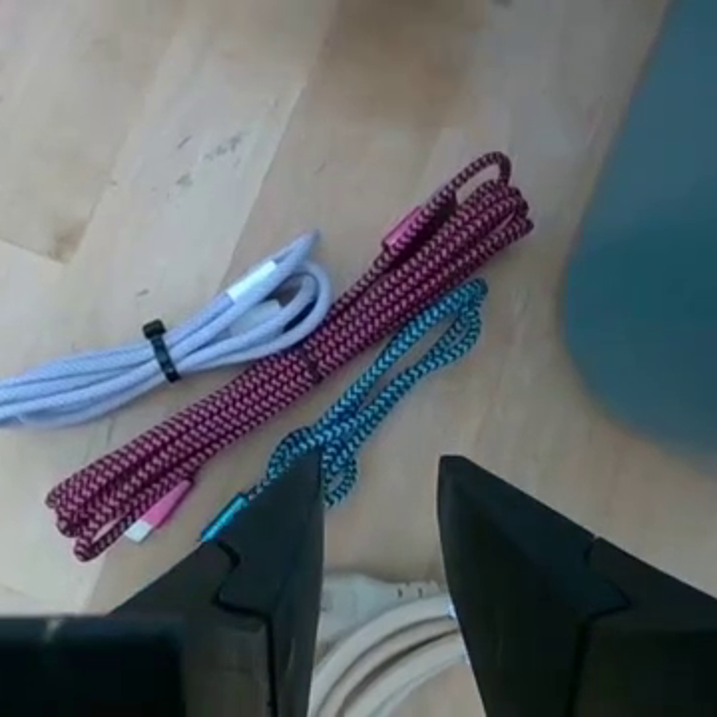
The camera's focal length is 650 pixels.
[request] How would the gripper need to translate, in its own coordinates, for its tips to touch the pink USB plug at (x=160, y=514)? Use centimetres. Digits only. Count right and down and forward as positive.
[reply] -5.8, 5.4, 7.1
